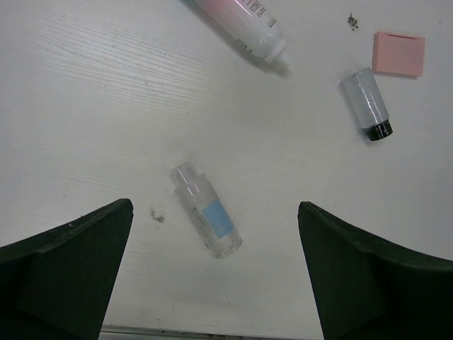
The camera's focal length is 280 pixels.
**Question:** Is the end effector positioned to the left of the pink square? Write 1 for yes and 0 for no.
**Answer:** 1

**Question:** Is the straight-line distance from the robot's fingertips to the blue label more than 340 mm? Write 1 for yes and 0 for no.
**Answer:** 0

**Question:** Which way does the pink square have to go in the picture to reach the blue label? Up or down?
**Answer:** Down.

